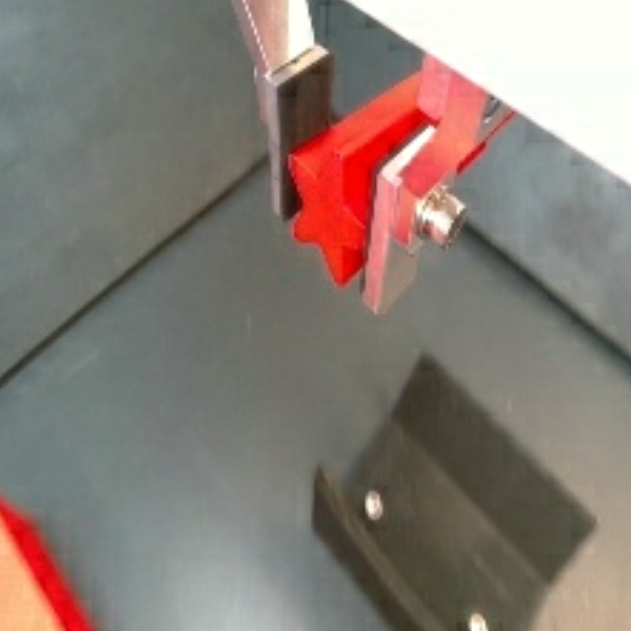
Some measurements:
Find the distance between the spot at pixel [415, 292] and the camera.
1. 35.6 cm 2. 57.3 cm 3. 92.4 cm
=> 1
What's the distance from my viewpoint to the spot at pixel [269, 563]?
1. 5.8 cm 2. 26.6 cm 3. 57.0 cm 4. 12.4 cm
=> 2
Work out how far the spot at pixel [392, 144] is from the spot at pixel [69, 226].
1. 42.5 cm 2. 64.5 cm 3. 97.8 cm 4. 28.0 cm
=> 4
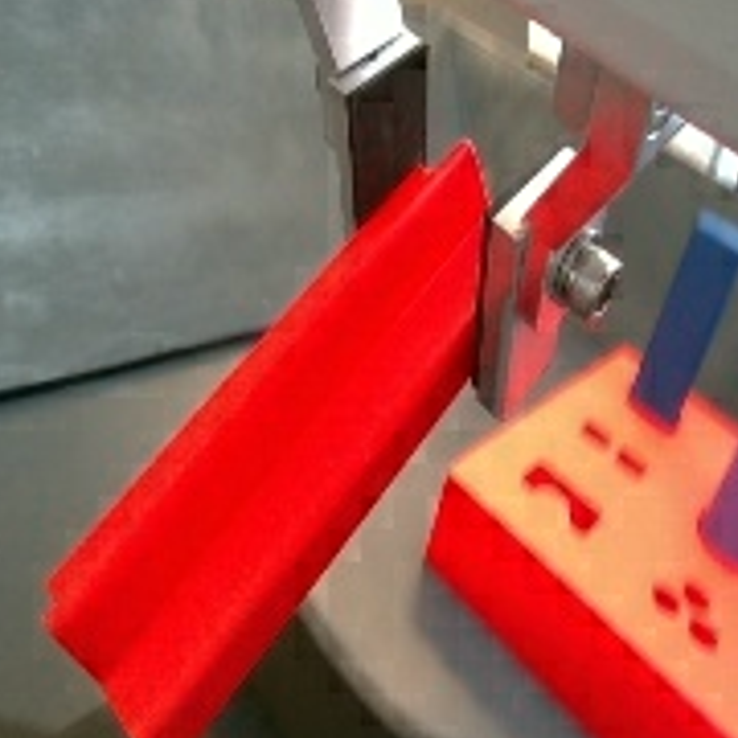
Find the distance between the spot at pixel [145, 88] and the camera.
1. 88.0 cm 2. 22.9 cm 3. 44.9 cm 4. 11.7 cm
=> 3
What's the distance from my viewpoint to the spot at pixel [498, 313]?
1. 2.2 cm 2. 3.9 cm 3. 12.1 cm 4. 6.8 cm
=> 3
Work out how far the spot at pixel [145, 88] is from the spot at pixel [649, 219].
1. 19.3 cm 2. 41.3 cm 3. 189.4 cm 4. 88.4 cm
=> 2
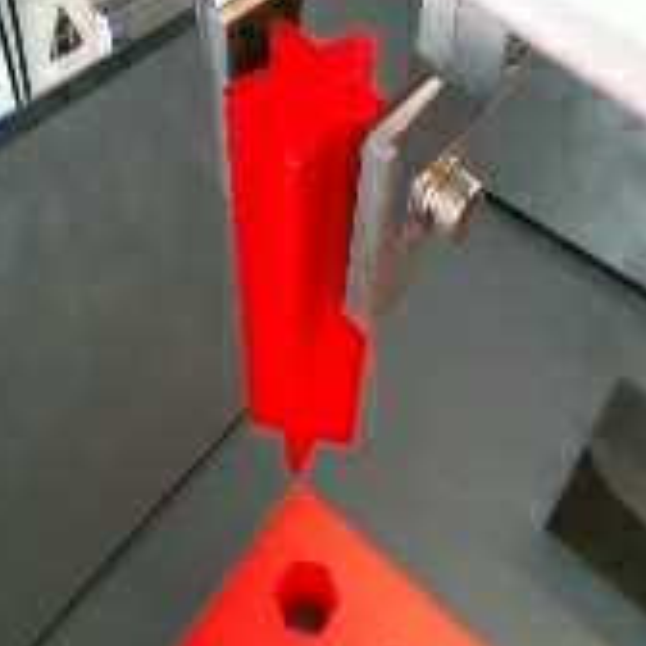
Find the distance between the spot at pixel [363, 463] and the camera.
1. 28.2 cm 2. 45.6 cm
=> 2
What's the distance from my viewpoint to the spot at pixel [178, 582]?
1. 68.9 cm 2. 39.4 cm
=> 2
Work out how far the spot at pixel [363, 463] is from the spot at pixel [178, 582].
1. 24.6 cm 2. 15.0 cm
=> 2
